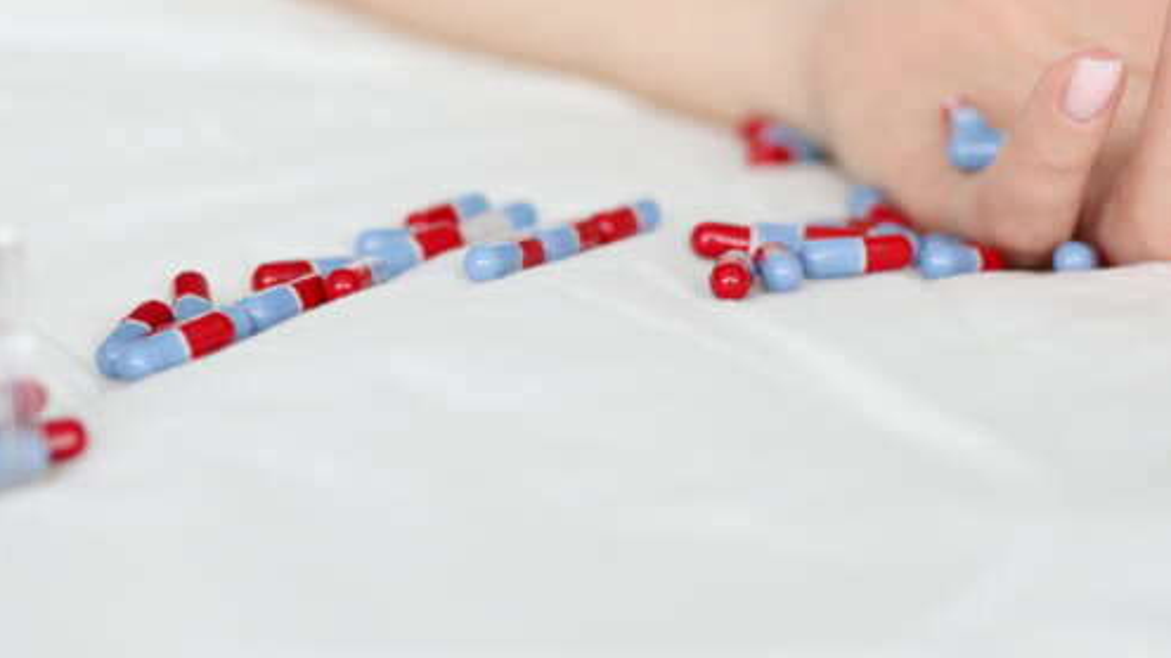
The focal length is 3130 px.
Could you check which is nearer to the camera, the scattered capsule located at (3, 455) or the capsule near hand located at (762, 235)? scattered capsule
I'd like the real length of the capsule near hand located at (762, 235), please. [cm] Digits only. 2.2
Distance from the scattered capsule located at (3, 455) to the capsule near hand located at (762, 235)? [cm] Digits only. 12.7
